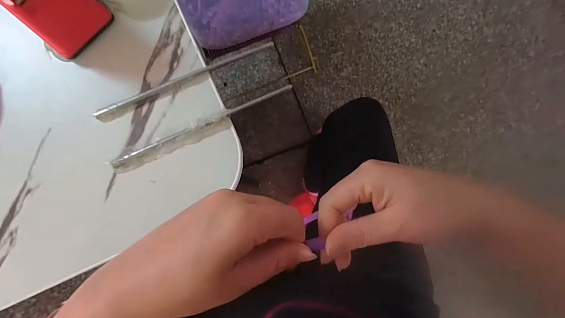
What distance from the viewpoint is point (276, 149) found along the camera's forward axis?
1.033m

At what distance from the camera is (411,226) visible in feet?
0.592

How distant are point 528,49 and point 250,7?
119.1 centimetres

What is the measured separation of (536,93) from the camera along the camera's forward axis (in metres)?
1.070

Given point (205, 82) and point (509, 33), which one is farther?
point (509, 33)

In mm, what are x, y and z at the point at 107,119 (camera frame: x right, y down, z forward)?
(-166, -38, 260)

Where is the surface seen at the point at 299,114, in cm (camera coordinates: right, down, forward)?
(6.4, -17.0, 103.5)

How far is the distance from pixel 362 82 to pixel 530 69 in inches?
26.98

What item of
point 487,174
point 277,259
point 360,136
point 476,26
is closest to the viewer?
point 277,259

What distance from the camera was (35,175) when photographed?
0.253 m

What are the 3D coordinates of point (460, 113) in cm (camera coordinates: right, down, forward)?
(67.8, -17.3, 104.2)

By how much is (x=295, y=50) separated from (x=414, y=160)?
0.615 m

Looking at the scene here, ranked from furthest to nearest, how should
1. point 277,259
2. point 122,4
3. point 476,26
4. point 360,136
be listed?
point 476,26 → point 360,136 → point 122,4 → point 277,259

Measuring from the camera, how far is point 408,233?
0.180m

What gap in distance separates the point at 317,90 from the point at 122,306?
974 millimetres

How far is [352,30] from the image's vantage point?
1.077 meters

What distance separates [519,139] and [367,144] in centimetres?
96.2

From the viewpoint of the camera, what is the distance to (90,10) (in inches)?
9.44

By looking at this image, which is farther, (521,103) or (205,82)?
(521,103)

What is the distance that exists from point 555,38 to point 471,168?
701 mm

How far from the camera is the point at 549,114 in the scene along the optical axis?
3.514ft

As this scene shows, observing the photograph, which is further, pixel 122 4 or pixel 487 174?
pixel 487 174

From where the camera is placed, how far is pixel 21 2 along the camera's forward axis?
0.204 m
